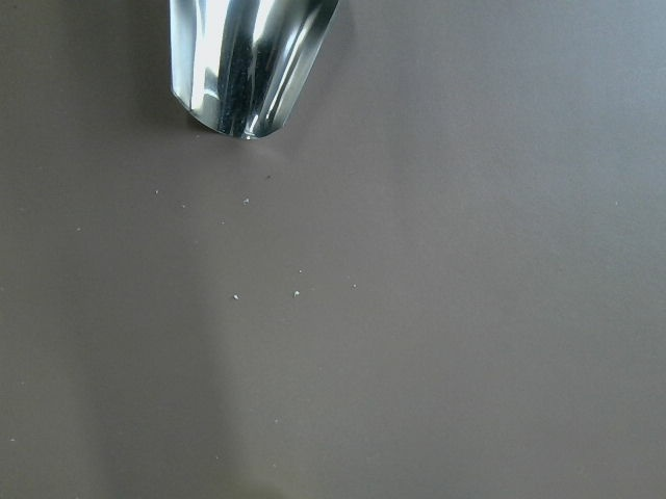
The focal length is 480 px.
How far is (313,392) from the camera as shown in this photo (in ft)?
1.066

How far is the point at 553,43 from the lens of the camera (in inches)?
12.42

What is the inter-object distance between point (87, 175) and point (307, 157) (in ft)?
0.454

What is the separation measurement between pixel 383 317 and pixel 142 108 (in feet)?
0.673

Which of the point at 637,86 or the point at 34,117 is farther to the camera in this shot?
the point at 637,86

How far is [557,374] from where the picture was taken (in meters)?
0.335

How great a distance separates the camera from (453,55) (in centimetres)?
31.2

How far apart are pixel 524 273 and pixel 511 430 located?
11.1 centimetres

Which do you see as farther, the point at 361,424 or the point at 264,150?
the point at 361,424

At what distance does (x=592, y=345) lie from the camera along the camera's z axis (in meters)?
0.335

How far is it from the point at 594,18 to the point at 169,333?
348 millimetres

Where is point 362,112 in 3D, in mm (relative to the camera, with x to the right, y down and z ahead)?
(18, -88, 311)

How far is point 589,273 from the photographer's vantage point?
33.1cm

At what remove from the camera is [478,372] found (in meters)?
0.331

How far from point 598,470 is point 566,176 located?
0.212 m

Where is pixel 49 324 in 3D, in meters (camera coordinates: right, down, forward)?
(-0.183, 0.050, 0.309)

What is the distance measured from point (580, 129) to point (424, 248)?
13.2 cm

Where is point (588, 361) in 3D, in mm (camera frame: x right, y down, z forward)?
(178, 79, 336)

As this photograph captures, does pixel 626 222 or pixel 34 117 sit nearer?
pixel 34 117

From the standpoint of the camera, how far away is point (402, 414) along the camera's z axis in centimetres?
33.0

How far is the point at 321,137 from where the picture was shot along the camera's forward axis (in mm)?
311
